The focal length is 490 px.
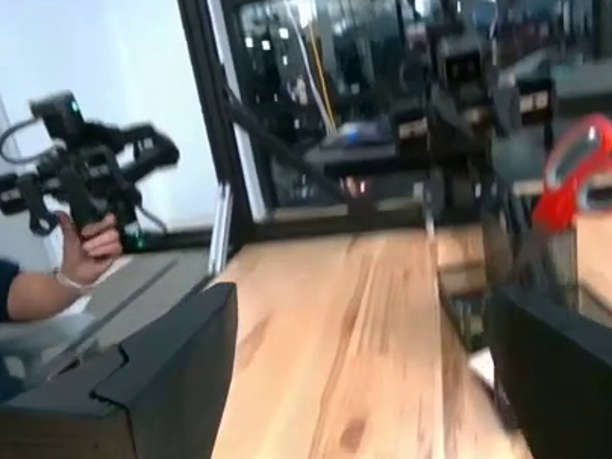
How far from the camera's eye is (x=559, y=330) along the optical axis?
7.8 cm

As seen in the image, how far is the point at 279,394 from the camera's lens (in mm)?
428

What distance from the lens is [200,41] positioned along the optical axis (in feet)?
2.356

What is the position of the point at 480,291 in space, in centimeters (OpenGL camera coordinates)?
(18.9, -6.7, -52.6)

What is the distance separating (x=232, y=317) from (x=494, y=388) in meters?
0.340

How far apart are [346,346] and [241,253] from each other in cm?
34.6

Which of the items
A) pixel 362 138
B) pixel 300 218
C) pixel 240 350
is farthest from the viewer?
pixel 362 138

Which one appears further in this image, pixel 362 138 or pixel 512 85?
pixel 362 138

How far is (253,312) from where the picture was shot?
58.3 centimetres

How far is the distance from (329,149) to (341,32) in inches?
80.93

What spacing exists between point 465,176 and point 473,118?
0.184 m

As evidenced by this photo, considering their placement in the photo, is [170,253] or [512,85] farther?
[170,253]

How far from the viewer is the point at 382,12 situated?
2.857 meters

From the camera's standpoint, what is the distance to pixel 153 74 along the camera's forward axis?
191.6 cm

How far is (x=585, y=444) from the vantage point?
7.2 centimetres

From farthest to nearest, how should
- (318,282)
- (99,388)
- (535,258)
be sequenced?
(318,282) > (535,258) > (99,388)

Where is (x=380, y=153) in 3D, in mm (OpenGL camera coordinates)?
(169, 170, -1097)

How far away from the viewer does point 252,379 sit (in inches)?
18.01

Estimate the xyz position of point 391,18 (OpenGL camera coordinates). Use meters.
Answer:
(0.507, 1.245, -2.859)

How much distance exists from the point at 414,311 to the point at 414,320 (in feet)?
0.059

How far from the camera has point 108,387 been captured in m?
0.062

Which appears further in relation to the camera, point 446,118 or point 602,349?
point 446,118

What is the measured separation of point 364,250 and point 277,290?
0.488ft
